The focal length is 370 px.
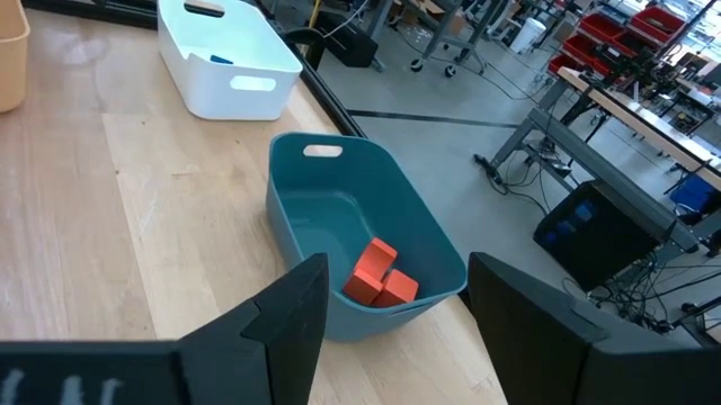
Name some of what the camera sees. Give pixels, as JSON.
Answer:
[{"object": "teal tray", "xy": [295, 214]}]

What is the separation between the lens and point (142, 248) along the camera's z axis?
298mm

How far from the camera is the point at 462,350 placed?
365 millimetres

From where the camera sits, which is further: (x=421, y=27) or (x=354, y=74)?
(x=421, y=27)

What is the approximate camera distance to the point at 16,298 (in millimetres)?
237

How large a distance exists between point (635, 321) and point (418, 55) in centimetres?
295.8

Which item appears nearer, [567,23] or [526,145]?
[526,145]

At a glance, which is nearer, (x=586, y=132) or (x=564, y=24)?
(x=586, y=132)

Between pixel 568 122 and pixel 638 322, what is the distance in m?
1.376

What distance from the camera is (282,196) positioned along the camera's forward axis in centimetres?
39.9

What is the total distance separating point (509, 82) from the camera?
4.627 meters

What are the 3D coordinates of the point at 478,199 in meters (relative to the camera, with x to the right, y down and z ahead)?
(0.748, -0.038, 2.331)

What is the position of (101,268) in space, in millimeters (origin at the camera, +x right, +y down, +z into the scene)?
(-196, 48, 273)

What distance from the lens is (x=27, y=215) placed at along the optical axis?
10.89 inches

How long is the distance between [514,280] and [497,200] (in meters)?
2.504

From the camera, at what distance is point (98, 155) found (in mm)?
341

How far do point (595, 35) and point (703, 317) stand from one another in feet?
9.317

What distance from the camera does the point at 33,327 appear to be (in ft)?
0.755
